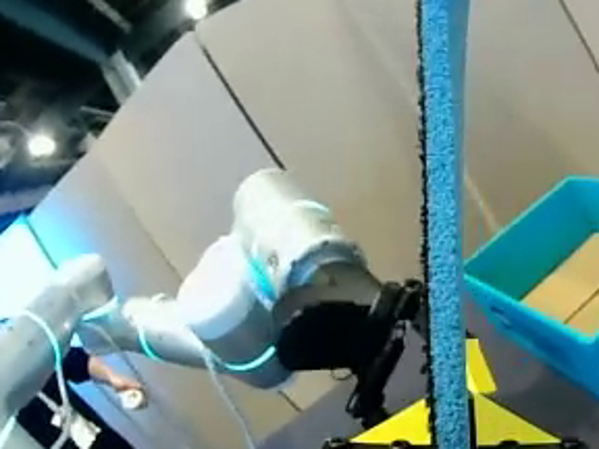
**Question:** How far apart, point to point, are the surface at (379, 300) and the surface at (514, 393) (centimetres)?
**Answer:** 40

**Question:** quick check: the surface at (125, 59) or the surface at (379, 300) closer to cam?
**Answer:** surface at (379, 300)

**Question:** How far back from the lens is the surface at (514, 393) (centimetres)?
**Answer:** 57

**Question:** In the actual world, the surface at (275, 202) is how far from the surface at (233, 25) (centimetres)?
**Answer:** 140

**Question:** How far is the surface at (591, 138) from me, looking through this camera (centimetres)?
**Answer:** 167

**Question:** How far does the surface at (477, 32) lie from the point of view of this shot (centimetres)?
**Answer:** 166

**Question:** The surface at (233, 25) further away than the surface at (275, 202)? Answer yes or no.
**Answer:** yes

